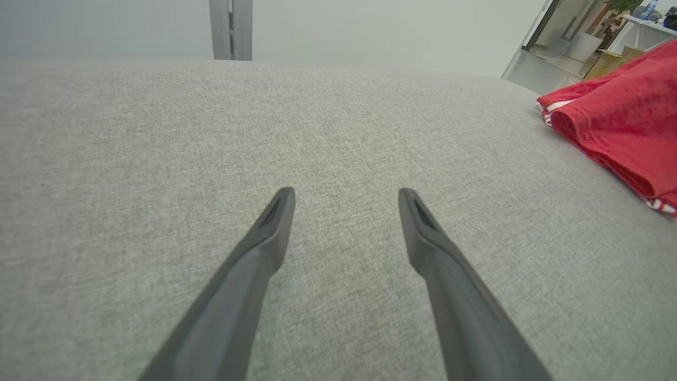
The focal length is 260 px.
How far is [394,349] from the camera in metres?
0.09

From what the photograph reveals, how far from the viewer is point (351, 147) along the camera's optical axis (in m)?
0.18

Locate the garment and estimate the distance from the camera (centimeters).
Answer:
(624, 121), 26.6 centimeters

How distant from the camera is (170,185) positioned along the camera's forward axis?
121 mm

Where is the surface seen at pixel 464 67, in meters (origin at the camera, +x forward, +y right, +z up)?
(0.864, 0.420, 0.383)

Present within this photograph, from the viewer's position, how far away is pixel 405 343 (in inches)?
3.82

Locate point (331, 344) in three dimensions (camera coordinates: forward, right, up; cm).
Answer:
(9.1, -0.3, -5.9)

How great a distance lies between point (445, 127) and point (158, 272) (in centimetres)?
23.1

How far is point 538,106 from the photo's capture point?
39.6 cm

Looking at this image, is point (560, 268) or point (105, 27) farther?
point (105, 27)

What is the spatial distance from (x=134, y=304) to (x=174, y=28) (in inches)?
21.03

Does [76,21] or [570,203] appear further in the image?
[76,21]

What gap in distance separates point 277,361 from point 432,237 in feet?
0.22

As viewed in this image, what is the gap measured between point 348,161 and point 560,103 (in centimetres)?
31.6

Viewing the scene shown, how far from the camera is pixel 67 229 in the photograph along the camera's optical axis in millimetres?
95

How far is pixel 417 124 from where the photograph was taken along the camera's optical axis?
0.22m

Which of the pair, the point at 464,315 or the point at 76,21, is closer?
the point at 464,315

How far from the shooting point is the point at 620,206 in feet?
0.73
